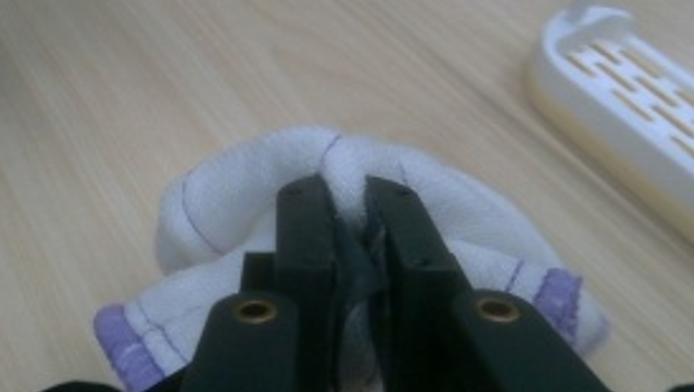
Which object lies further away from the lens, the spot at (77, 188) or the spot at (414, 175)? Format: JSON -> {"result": "spot at (77, 188)"}
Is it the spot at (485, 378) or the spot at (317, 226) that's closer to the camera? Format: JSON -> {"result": "spot at (485, 378)"}
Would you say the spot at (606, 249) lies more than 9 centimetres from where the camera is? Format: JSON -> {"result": true}
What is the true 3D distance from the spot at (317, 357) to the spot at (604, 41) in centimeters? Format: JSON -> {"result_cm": 26.4}
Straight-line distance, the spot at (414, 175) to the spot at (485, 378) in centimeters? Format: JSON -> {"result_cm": 6.4}
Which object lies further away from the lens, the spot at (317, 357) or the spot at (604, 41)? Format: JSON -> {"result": "spot at (604, 41)"}
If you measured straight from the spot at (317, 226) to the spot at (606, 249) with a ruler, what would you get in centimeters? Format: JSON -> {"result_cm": 17.8}
